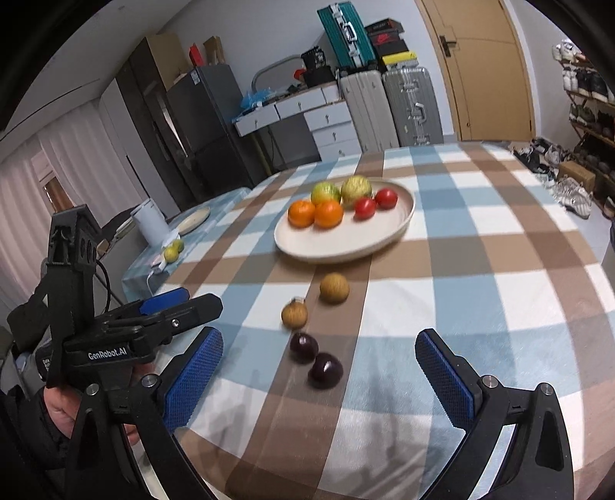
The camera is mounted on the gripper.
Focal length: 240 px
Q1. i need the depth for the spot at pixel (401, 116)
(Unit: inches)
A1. 56.4 inches

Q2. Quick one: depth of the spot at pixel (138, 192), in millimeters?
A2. 2714 millimeters

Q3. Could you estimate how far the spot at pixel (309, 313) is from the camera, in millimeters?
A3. 238 millimeters

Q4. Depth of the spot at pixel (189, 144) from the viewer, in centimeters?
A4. 206.4 centimeters

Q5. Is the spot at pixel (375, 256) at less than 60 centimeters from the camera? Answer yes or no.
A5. yes

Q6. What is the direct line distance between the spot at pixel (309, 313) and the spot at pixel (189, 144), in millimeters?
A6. 2693 millimeters

